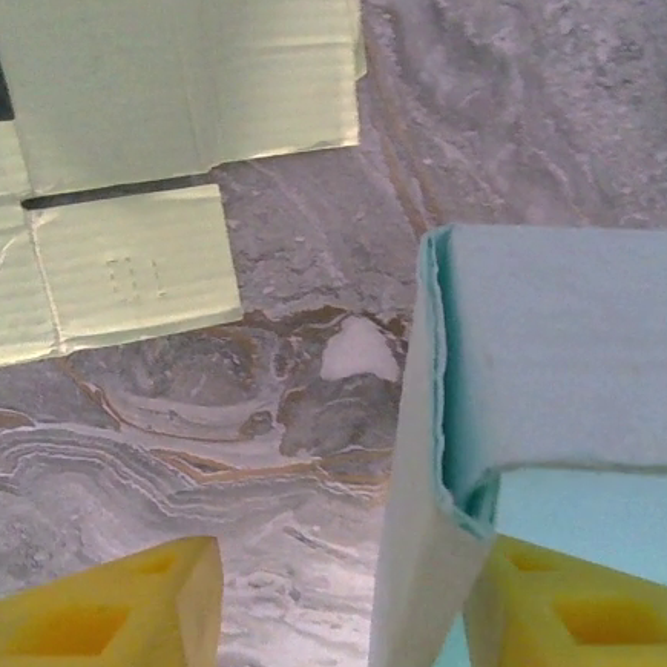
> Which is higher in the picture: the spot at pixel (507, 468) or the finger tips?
the spot at pixel (507, 468)
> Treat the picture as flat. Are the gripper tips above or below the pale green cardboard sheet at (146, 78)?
below
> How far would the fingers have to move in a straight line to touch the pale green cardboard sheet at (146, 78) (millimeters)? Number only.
110
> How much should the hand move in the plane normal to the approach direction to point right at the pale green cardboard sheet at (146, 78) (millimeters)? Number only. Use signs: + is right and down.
-43, -67
